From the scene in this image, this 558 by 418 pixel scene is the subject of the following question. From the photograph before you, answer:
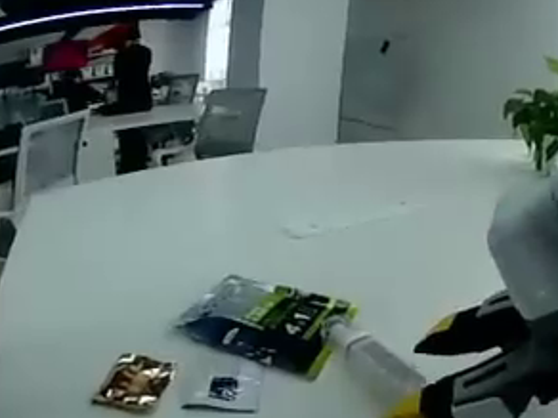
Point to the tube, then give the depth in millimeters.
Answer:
(364, 357), 289 millimeters

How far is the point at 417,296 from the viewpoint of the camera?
40.9cm

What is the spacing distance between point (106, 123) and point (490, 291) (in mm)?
2480

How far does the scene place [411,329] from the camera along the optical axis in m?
0.35

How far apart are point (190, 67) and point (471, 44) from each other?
4119 mm

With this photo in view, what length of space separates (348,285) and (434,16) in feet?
10.57

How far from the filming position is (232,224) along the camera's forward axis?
636 millimetres

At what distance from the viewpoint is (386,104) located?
3.53 m

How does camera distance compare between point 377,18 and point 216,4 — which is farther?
point 216,4

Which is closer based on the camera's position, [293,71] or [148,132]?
[148,132]

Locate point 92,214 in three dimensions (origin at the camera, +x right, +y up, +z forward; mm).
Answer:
(-365, 0, 723)

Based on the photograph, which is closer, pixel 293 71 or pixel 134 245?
pixel 134 245

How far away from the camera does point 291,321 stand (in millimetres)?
375

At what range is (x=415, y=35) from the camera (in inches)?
123.21

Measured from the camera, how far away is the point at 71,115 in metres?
1.57

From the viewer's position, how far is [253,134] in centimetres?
221.2

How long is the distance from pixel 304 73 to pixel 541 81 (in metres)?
1.71

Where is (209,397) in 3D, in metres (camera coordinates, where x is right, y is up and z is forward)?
(-0.061, -0.140, 0.286)
